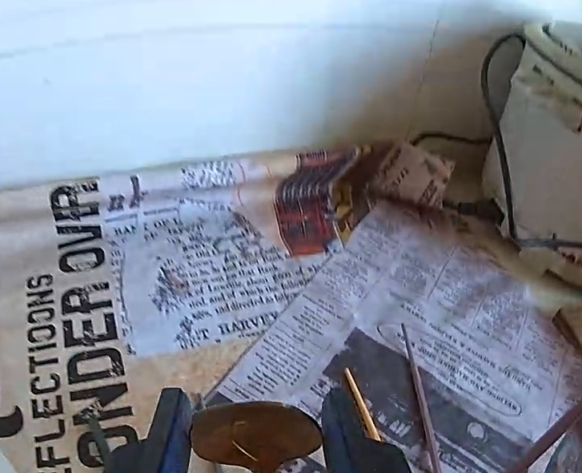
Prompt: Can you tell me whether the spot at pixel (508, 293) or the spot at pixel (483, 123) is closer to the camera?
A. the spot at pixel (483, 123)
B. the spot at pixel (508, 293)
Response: B. the spot at pixel (508, 293)

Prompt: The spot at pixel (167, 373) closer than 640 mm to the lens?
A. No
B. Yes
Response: B. Yes

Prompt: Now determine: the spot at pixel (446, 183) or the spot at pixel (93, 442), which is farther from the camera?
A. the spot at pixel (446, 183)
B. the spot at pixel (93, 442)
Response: A. the spot at pixel (446, 183)

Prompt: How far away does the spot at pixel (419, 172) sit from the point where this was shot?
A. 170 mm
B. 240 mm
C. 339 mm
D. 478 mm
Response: D. 478 mm

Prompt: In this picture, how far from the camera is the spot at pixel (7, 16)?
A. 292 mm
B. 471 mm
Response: A. 292 mm

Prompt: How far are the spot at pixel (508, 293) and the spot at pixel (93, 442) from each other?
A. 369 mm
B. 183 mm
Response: A. 369 mm

